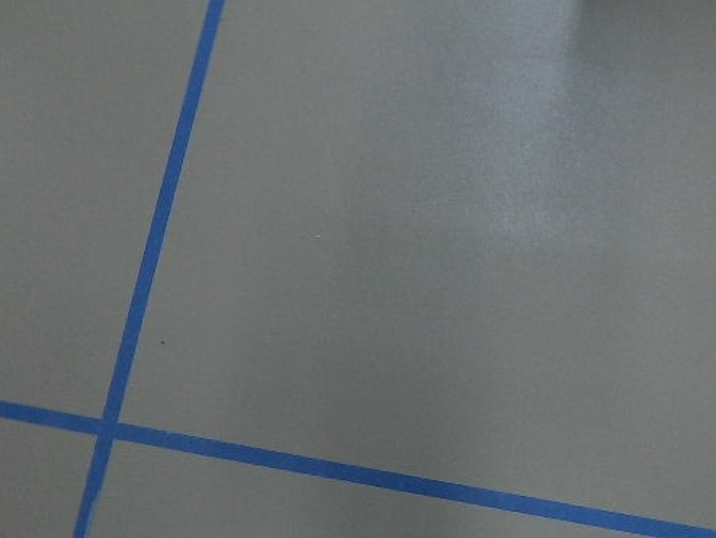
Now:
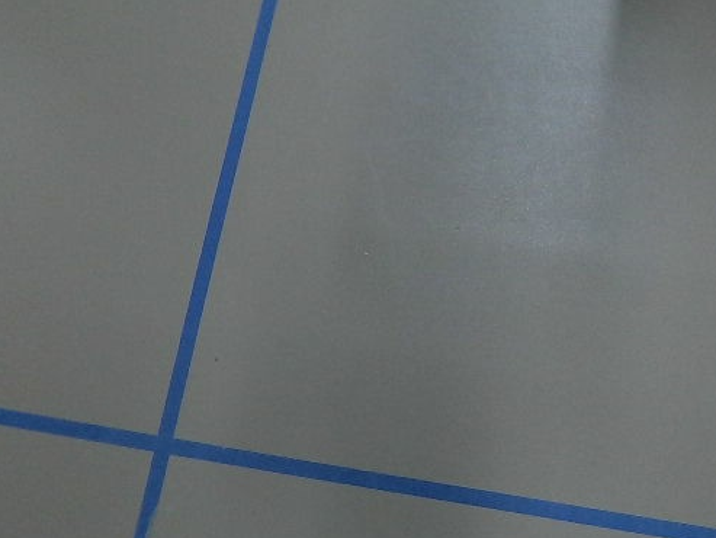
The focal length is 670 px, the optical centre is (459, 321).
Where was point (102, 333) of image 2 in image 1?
[45, 314]
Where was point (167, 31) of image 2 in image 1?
[117, 2]
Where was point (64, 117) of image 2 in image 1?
[9, 89]
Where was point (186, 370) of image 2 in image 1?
[131, 352]
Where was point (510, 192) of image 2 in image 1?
[467, 175]
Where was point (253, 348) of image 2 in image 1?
[200, 331]
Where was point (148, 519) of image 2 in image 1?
[91, 505]
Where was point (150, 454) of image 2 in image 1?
[93, 438]
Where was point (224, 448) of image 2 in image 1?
[169, 433]
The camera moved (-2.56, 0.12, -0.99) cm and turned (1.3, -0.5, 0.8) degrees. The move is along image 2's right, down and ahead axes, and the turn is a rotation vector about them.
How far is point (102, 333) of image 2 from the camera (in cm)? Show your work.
Match in image 1: (45, 314)
Lens distortion: small
Corrected for the turn = (45, 314) rotated by (-1.3, 0.5, -0.8) degrees = (53, 335)
Shift in x = 53 − 102 = -49 px
Pixels from centre = 53 − 459 = -406 px
Depth = (focal length × move right − pixels from centre × move ahead) / shift = (670 × (-2.56) − (-406) × (-0.99)) / (-49) = (-1715.2 − 401.94) / (-49) = -2117.14 / (-49) = 43.2 cm
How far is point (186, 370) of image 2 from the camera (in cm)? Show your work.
Match in image 1: (131, 352)
Lens distortion: small
Corrected for the turn = (131, 352) rotated by (-1.3, 0.5, -0.8) degrees = (138, 372)
Shift in x = 138 − 186 = -48 px
Pixels from centre = 138 − 459 = -321 px
Depth = (focal length × move right − pixels from centre × move ahead) / shift = (670 × (-2.56) − (-321) × (-0.99)) / (-48) = (-1715.2 − 317.79) / (-48) = -2032.99 / (-48) = 42.4 cm
